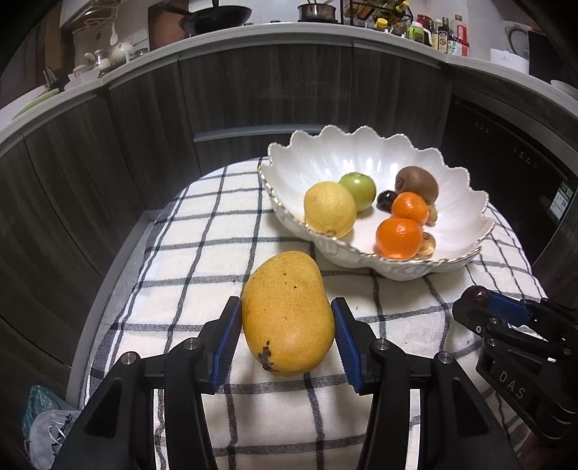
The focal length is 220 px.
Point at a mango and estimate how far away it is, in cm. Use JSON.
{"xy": [288, 315], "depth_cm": 9.8}
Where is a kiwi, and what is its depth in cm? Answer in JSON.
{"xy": [416, 180], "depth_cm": 24.0}
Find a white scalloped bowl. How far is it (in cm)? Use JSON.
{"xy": [310, 160], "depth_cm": 30.9}
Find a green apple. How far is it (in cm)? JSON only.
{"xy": [358, 183], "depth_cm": 23.6}
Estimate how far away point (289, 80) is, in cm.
59.5
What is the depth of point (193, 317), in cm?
18.0
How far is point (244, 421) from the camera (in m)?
0.120
